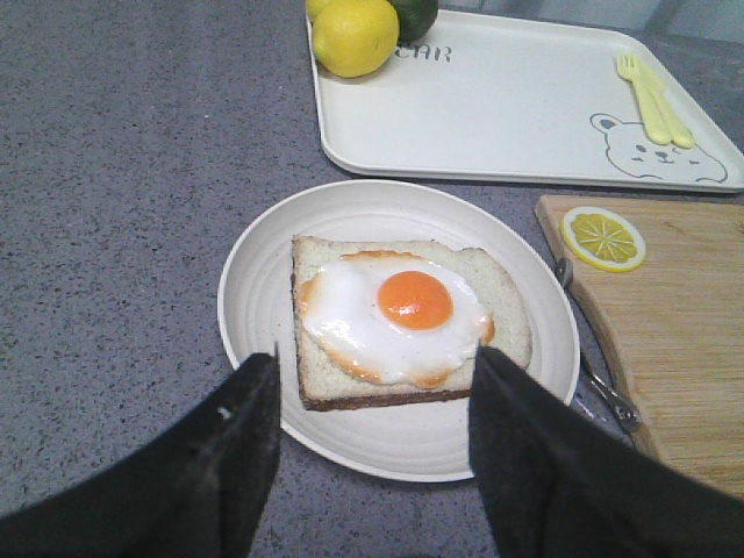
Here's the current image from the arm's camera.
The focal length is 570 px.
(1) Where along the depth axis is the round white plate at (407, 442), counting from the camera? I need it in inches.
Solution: 11.3 in
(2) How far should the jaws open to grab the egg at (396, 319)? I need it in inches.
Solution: 3.5 in
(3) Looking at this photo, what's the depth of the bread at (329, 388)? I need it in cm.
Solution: 28.4 cm
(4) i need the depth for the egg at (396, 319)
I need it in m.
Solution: 0.307 m
